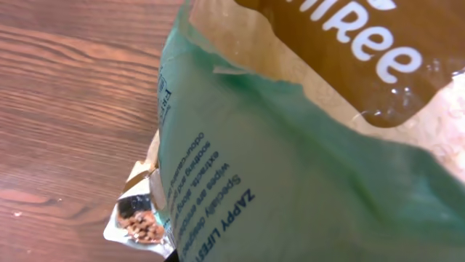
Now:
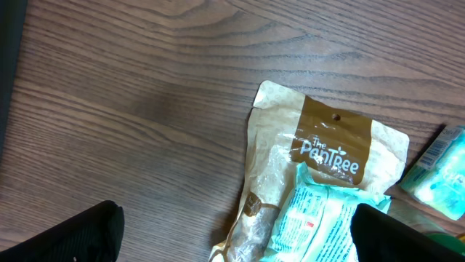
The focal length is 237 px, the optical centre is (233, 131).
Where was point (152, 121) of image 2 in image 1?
[64, 36]
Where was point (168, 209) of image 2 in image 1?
[112, 144]
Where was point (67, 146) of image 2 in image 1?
out of view
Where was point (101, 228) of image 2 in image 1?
on the gripper
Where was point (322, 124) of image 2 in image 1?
out of view
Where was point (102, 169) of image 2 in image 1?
[30, 105]
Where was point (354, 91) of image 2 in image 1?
out of view
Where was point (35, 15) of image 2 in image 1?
out of view
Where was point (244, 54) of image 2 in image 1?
out of view
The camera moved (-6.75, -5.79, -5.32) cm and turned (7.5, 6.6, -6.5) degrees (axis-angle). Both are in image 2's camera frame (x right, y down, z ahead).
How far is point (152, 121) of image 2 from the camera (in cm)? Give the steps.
In image 1: (64, 36)
Lens distortion: small
Without the rotation = (64, 36) rotated by (-7.5, -6.6, 6.5) degrees = (40, 43)
Shift in x = 40 − 152 = -112 px
Pixels from centre = 40 − 233 = -193 px
Depth = (focal length × move right − pixels from centre × move ahead) ÷ shift = (237 × (-6.75) − (-193) × (-5.32)) ÷ (-112) = (-1599.75 − 1026.76) ÷ (-112) = -2626.51 ÷ (-112) = 23.5 cm
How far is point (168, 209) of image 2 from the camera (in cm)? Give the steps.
In image 1: (112, 144)
Lens distortion: small
Without the rotation = (112, 144) rotated by (-7.5, -6.6, 6.5) degrees = (71, 161)
Shift in x = 71 − 168 = -97 px
Pixels from centre = 71 − 233 = -162 px
Depth = (focal length × move right − pixels from centre × move ahead) ÷ shift = (237 × (-6.75) − (-162) × (-5.32)) ÷ (-97) = (-1599.75 − 861.84) ÷ (-97) = -2461.59 ÷ (-97) = 25.4 cm
